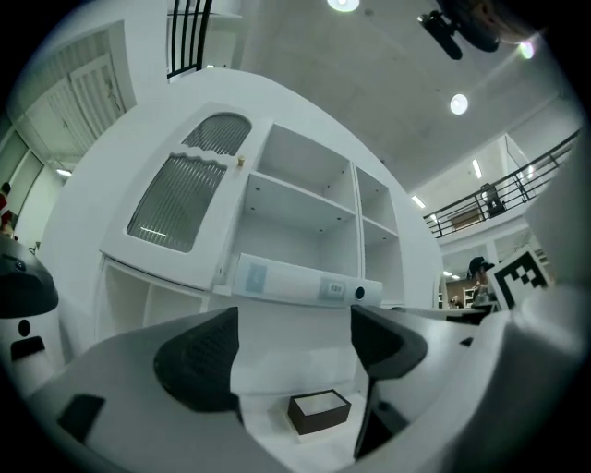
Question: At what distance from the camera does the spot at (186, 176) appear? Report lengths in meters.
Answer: Roughly 0.291 meters.

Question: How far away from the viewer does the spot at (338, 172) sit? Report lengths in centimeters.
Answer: Roughly 68.2 centimeters.

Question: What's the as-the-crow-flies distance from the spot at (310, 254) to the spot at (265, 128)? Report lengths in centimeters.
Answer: Roughly 56.1 centimeters.

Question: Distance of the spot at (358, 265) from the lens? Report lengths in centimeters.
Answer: Roughly 41.9 centimeters.

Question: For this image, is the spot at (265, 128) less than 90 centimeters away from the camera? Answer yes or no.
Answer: Yes.

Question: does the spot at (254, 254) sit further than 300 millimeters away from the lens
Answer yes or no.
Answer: Yes.

